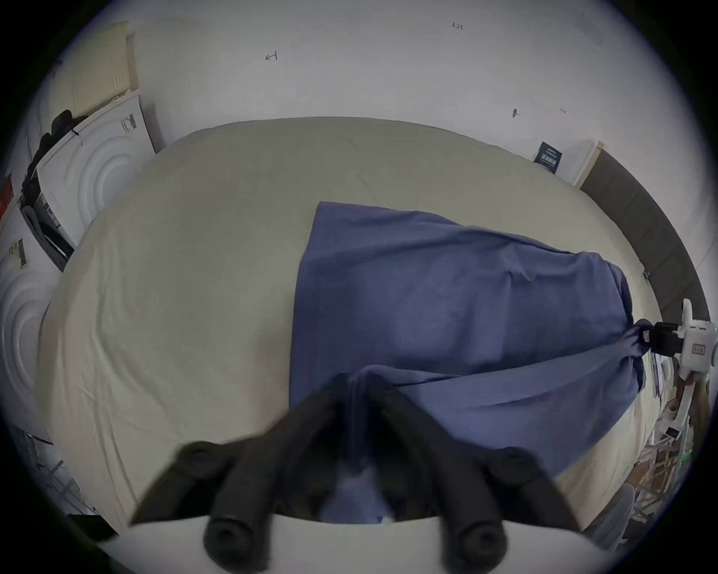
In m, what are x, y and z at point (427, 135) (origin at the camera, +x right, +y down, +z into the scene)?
(0.214, -0.482, 0.532)

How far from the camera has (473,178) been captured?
36.4 cm

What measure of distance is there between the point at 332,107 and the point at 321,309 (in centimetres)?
83.0

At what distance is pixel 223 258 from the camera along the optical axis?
8.01 inches

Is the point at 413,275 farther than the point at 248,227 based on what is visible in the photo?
No

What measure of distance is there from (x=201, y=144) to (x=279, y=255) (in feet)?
2.15

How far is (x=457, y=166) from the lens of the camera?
38.8 cm

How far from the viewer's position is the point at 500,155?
0.55m

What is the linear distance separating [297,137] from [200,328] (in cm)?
49.9

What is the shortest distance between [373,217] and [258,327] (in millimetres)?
159

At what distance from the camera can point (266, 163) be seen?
0.33 m

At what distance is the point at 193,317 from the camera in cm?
16.4

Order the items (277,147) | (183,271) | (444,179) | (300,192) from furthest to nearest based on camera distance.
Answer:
(277,147) → (444,179) → (300,192) → (183,271)

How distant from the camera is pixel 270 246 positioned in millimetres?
215

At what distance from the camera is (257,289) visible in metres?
0.19

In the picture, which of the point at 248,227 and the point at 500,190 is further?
the point at 500,190

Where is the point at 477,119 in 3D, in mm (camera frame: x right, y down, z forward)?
(484, -694, 595)

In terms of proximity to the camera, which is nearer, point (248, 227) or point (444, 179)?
point (248, 227)

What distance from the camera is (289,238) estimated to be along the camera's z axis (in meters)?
0.22

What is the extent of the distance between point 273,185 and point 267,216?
0.273 feet

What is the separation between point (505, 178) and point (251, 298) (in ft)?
1.93

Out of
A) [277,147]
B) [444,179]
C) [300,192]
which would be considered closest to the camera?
[300,192]

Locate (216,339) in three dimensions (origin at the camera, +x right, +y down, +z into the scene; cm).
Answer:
(-12.7, 4.6, 15.6)
